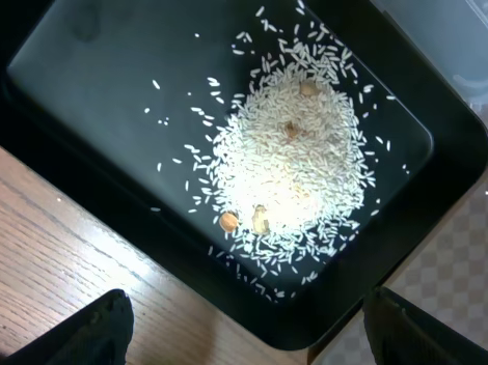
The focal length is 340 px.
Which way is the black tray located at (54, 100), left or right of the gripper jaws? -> Left.
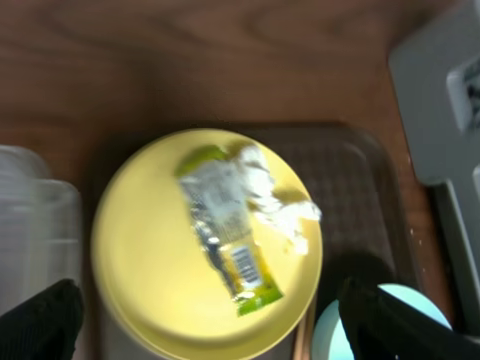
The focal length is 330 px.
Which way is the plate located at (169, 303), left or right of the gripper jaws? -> Left.
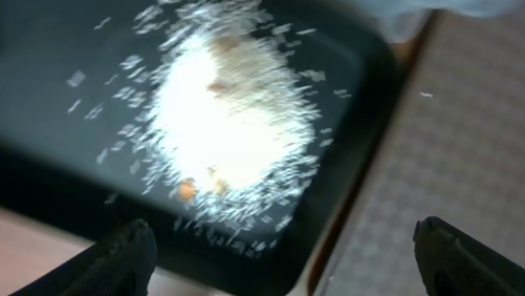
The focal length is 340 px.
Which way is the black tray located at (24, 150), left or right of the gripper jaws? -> Left.
